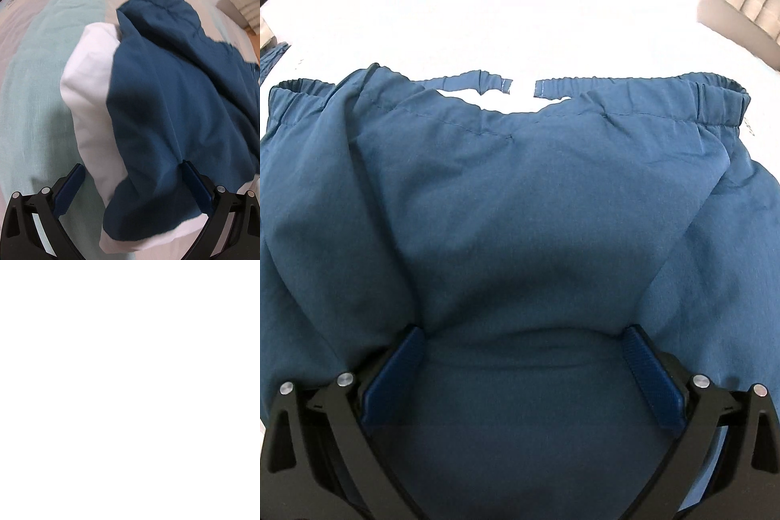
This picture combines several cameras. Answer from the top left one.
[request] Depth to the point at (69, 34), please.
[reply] Approximately 12.8cm.
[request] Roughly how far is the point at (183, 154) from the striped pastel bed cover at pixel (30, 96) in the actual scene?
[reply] Approximately 17.9cm.
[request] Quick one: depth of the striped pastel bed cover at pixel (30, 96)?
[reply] Approximately 10.2cm.
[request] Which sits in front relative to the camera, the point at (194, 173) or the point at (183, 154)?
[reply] The point at (194, 173).
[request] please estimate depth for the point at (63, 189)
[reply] Approximately 7.5cm.
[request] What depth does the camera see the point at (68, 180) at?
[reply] Approximately 8.5cm.
